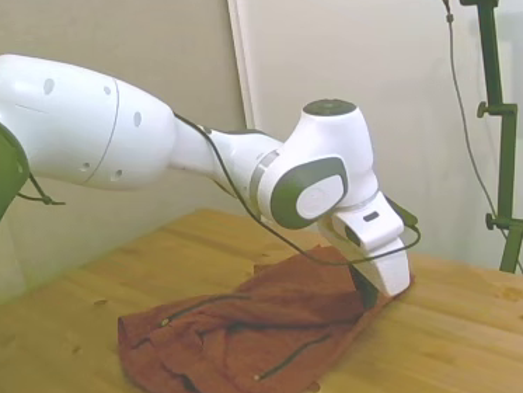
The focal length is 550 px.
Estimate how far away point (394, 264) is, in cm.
70.7
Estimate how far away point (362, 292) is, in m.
0.834
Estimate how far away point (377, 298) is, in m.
0.840
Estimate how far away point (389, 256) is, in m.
0.704
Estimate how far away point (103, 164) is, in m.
0.497
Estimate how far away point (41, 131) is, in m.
0.457
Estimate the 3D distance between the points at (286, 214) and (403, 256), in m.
0.175
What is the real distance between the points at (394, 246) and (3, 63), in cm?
49.3
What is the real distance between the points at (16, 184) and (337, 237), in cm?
49.9
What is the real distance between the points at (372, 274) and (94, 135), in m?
0.431
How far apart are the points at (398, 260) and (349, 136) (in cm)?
17.4
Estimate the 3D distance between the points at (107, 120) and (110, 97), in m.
0.022
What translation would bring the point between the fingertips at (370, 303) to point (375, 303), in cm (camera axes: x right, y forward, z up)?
0.5, -0.9, 0.3
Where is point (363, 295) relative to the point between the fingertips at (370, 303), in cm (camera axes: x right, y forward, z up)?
-1.4, -1.9, 1.8
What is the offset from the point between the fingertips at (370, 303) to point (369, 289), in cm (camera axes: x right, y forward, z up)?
-0.7, -3.4, 3.1
